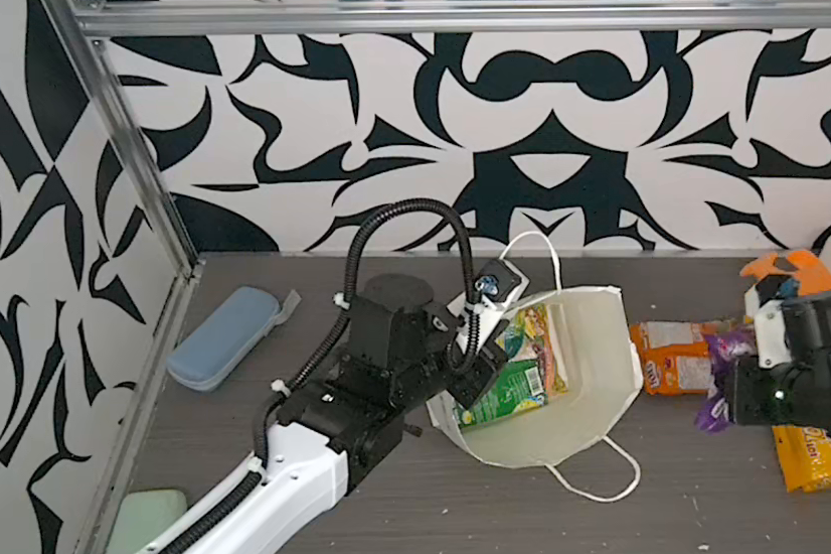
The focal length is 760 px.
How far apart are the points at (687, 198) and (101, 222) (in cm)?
86.0
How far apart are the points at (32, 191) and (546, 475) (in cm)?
69.2
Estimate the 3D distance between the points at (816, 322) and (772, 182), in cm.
61.3
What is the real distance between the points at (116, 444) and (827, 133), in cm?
111.7
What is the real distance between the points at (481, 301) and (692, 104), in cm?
58.1
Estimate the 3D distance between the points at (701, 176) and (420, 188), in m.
0.44
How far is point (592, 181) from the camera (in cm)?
117.5
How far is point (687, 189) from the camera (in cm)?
118.6
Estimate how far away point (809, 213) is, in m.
1.23
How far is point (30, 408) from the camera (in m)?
0.90
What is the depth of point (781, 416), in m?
0.71
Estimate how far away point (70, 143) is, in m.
0.97
